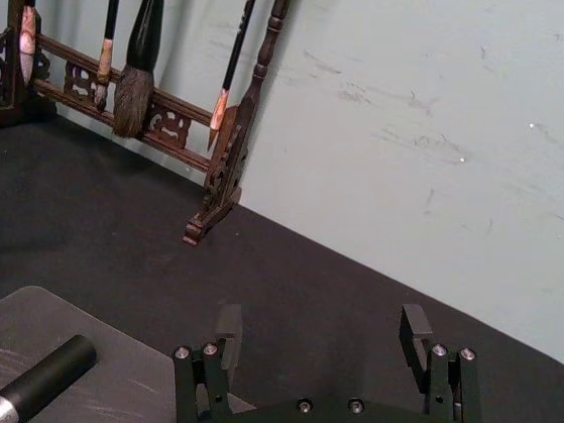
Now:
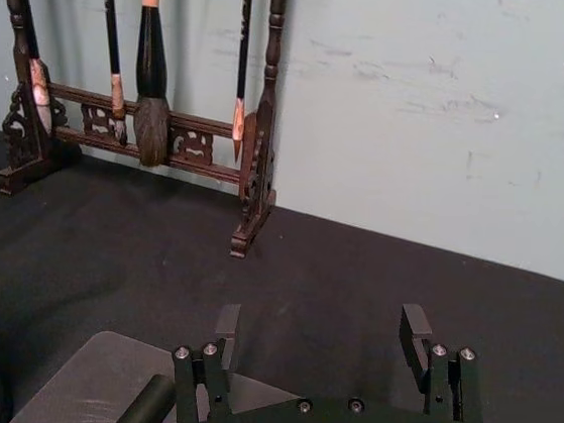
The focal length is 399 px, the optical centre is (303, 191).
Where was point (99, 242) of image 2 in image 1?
[52, 200]
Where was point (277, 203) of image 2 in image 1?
[241, 202]
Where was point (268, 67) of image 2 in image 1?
[259, 65]
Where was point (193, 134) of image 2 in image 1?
[172, 115]
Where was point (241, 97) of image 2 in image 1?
[226, 88]
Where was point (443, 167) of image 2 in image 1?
[405, 197]
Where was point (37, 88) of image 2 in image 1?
[25, 35]
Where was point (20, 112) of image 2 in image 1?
[1, 55]
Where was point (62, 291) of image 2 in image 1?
[0, 238]
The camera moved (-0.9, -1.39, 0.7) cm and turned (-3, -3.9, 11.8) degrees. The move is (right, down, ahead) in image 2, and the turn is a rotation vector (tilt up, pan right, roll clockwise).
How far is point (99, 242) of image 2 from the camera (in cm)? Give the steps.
In image 1: (52, 200)
Lens distortion: small
Without the rotation = (52, 200) rotated by (3, 3.9, -11.8) degrees = (94, 226)
Shift in y = 226 - 242 = -16 px
Pixels from centre = 226 - 191 = 35 px
Depth = (focal length * move down - pixels from centre * move ahead) / shift = (399 * (-1.39) - 35 * 0.7) / (-16) = (-554.61 - 24.5) / (-16) = -579.11 / (-16) = 36.2 cm
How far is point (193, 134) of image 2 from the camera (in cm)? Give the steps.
In image 1: (172, 115)
Lens distortion: small
Without the rotation = (172, 115) rotated by (3, 3.9, -11.8) degrees = (186, 121)
Shift in y = 121 - 134 = -13 px
Pixels from centre = 121 - 191 = -70 px
Depth = (focal length * move down - pixels from centre * move ahead) / shift = (399 * (-1.39) - (-70) * 0.7) / (-13) = (-554.61 - (-49)) / (-13) = -505.61 / (-13) = 38.9 cm
